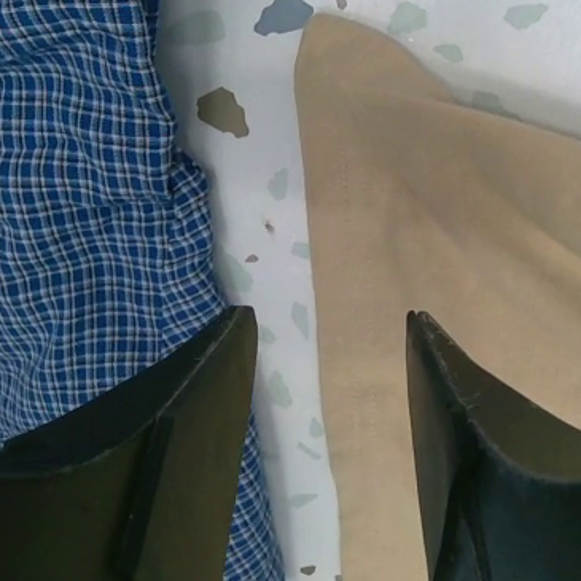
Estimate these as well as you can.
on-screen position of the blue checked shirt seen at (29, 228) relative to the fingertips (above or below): Above.
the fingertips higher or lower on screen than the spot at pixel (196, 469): Higher.
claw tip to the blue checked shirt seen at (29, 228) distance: 11.7 cm.
